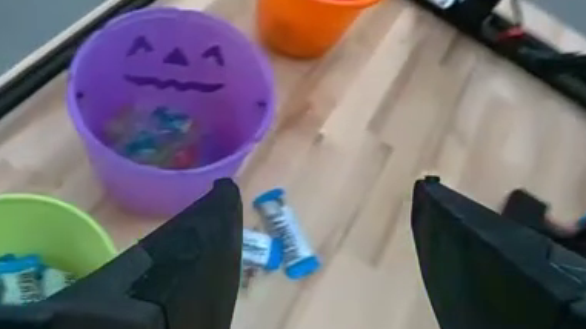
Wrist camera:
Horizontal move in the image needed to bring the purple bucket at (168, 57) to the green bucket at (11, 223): left.
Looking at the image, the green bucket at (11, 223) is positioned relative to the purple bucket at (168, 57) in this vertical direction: down.
